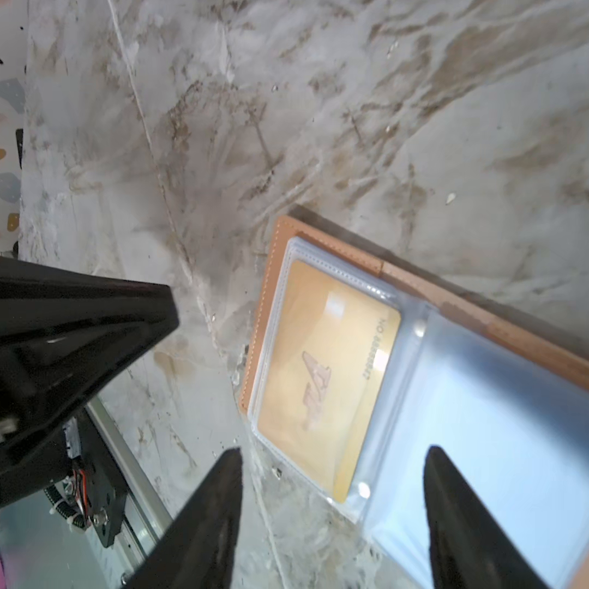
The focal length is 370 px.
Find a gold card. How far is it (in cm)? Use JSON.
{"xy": [338, 328], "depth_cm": 15.9}
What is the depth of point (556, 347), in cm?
11.3
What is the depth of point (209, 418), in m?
0.230
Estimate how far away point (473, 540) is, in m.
0.066
